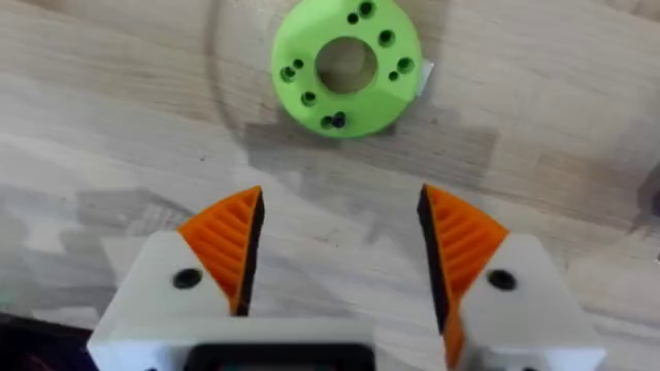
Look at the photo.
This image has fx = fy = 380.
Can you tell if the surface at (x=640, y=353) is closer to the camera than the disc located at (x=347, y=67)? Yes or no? No
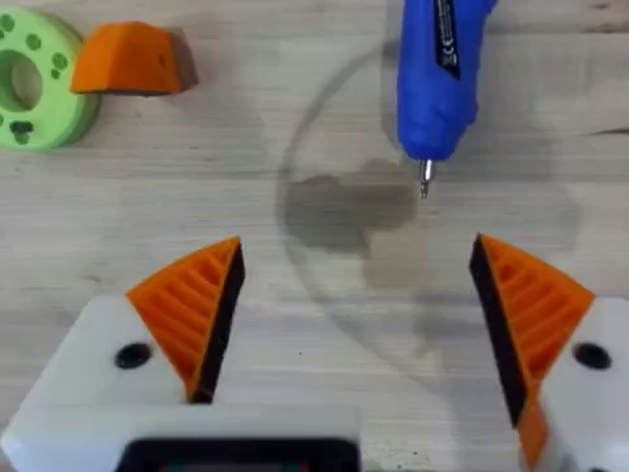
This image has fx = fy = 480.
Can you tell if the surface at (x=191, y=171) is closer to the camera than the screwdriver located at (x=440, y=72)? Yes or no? No
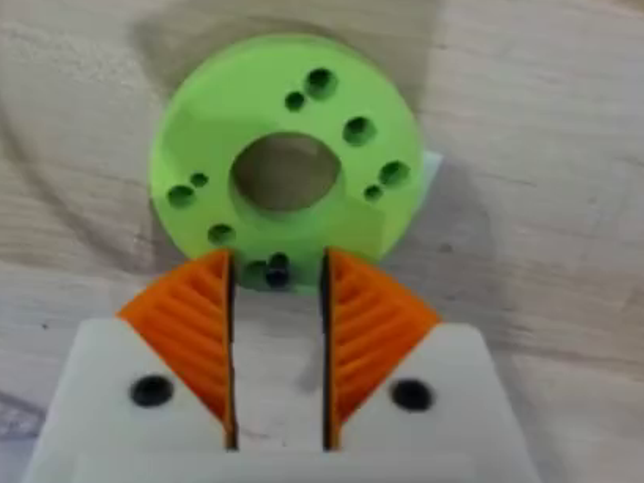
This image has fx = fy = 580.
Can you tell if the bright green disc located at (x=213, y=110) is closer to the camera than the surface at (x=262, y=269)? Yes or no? Yes
